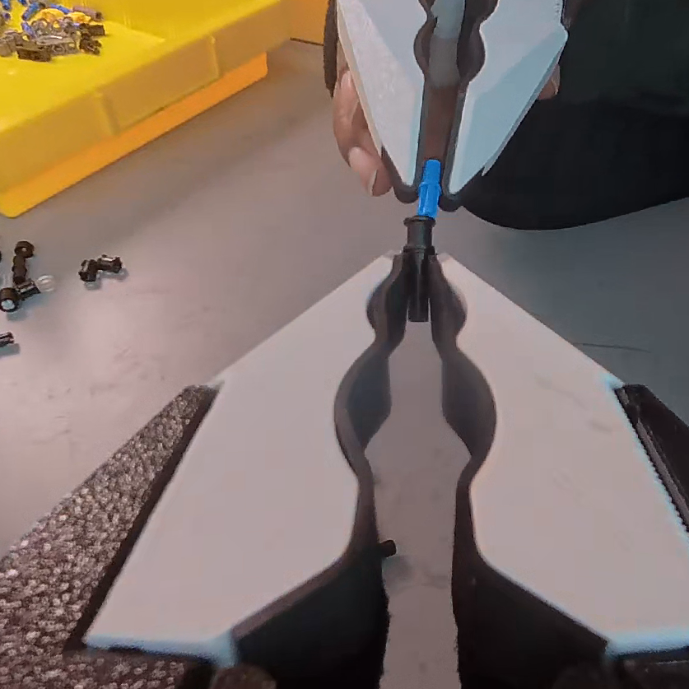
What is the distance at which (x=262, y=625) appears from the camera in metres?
0.067

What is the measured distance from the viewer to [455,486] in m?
0.225

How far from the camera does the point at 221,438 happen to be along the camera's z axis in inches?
3.55

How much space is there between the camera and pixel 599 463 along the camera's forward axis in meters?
0.080

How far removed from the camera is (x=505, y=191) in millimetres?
313

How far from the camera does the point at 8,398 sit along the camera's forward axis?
0.272m

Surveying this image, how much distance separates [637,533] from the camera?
7.1cm
